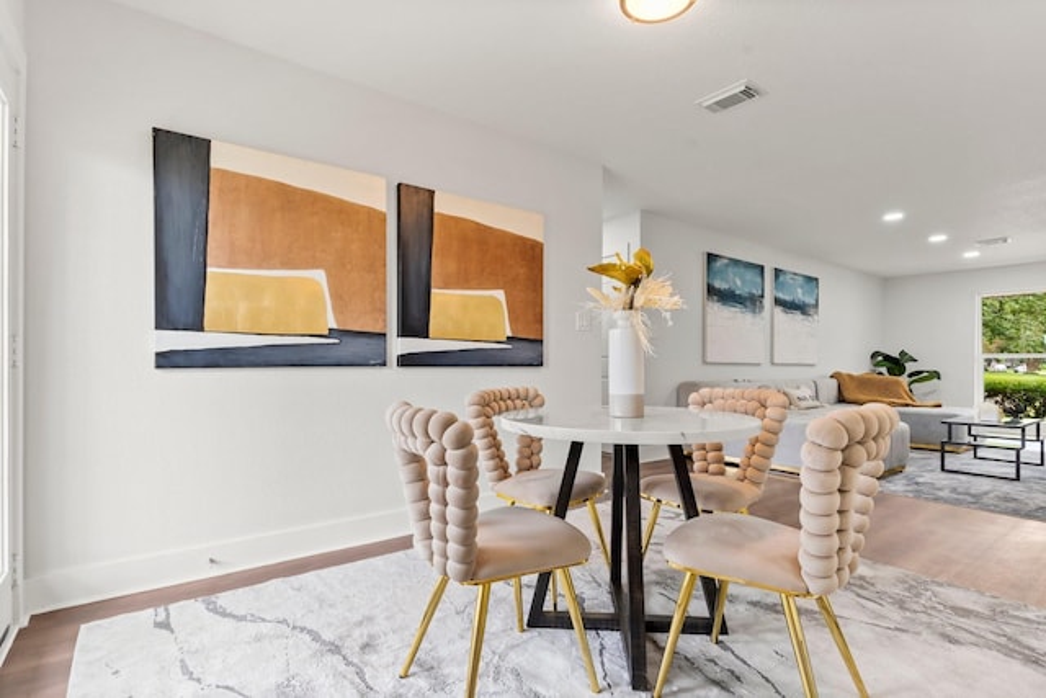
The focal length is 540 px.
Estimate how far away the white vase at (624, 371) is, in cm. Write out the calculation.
Edges: (626, 311), (626, 418)
Actual size ≈ 37.5 cm
Size in the image = 418 - 311 = 107 px
Distance = focal length * actual size / size in the image = 540 * 37.5 / 107 = 189.3 cm
